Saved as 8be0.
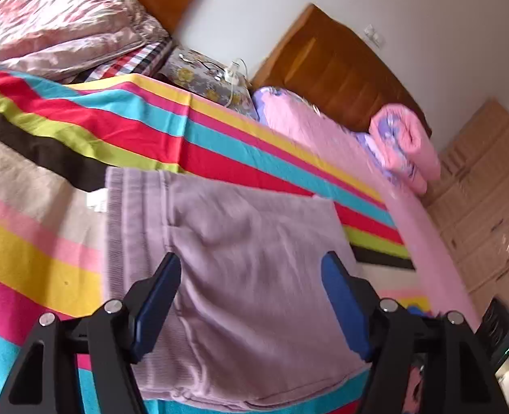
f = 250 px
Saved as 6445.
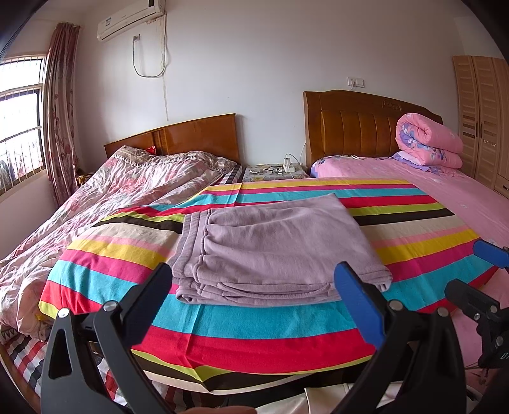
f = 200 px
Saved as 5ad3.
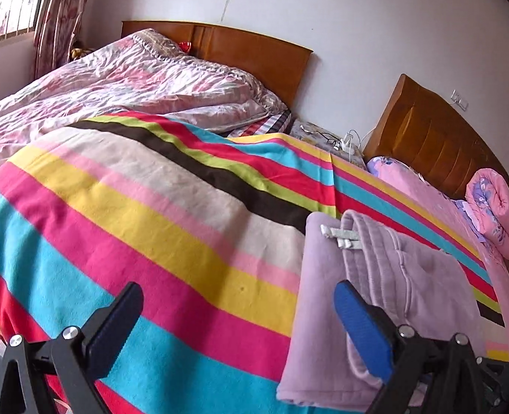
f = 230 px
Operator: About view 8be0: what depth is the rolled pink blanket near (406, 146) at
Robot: 139.7 centimetres
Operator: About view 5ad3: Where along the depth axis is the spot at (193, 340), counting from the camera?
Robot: 15.5 centimetres
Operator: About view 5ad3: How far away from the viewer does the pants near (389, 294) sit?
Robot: 18.2 centimetres
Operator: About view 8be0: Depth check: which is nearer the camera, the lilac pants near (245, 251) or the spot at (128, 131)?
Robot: the lilac pants near (245, 251)
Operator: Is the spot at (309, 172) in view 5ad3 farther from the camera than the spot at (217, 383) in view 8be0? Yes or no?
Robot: yes
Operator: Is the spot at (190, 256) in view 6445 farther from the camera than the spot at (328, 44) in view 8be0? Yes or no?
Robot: no
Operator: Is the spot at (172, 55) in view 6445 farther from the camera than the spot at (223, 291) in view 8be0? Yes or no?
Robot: yes
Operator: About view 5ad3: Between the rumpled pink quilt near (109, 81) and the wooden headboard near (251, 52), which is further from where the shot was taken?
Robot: the wooden headboard
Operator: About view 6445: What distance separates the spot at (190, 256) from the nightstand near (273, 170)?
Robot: 138.5 centimetres
